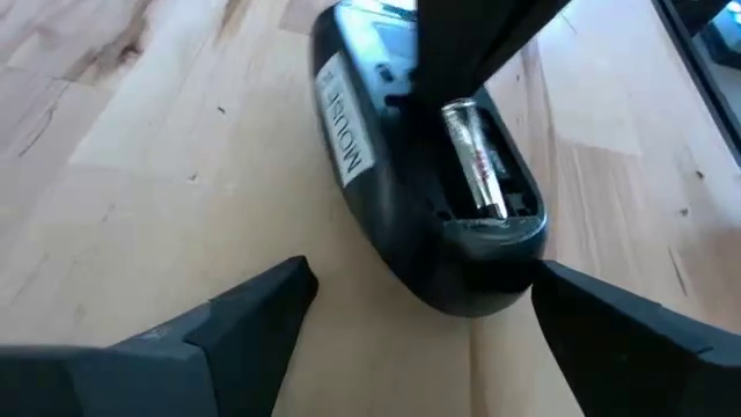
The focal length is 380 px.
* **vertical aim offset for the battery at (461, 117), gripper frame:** up 4.4 centimeters
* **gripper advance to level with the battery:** 1.1 centimeters
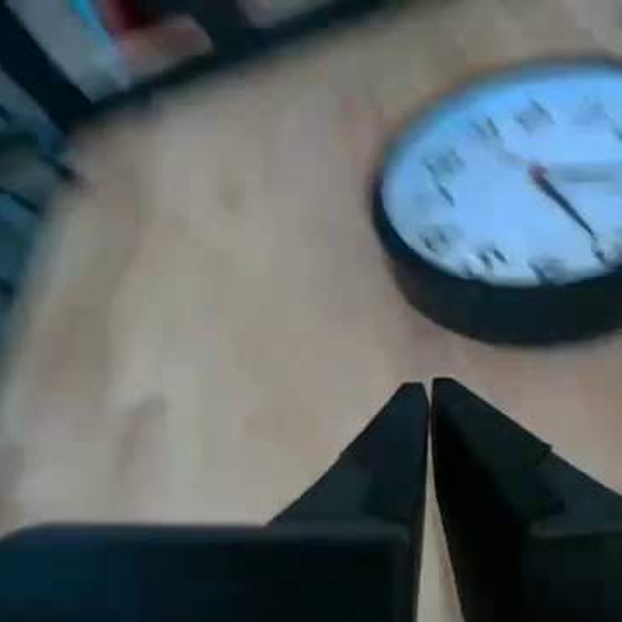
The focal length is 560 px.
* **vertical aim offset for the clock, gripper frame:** up 1.0 centimeters
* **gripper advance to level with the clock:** 24.6 centimeters
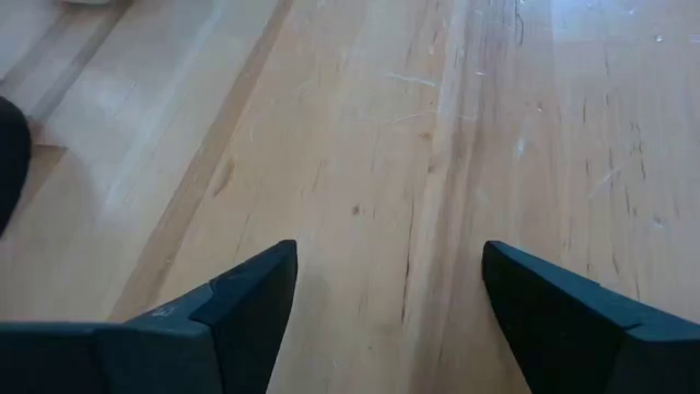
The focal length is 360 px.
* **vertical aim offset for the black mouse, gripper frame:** up 2.6 centimeters
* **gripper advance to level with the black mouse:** 7.2 centimeters
